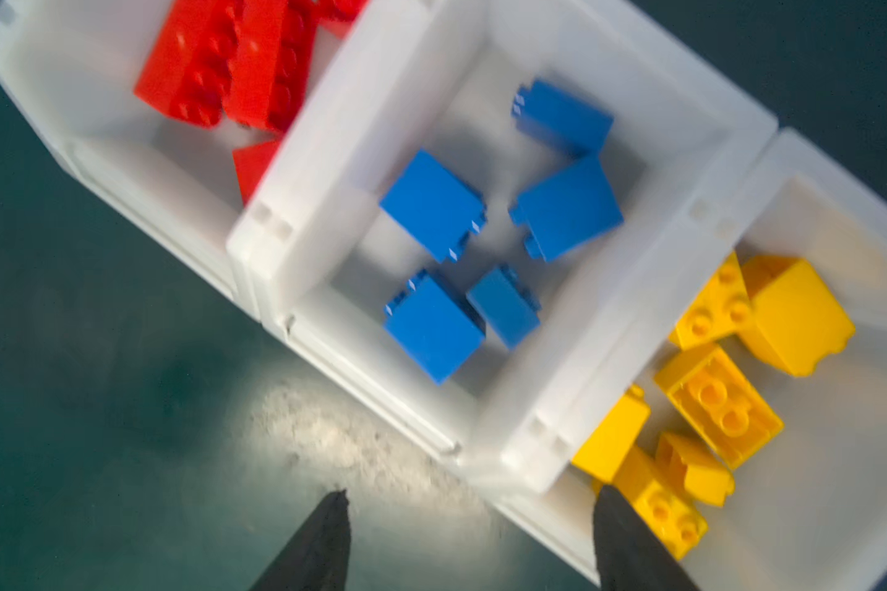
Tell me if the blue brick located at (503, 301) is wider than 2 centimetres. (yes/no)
Yes.
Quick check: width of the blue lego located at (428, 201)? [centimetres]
Just about 4.0 centimetres.
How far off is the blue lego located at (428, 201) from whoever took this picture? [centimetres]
I'd say 19.2 centimetres.
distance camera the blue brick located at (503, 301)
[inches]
The depth is 7.5 inches.
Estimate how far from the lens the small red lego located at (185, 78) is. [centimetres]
The camera is 18.9 centimetres from the small red lego located at (185, 78).
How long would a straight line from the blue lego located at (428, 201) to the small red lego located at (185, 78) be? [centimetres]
I get 12.3 centimetres.
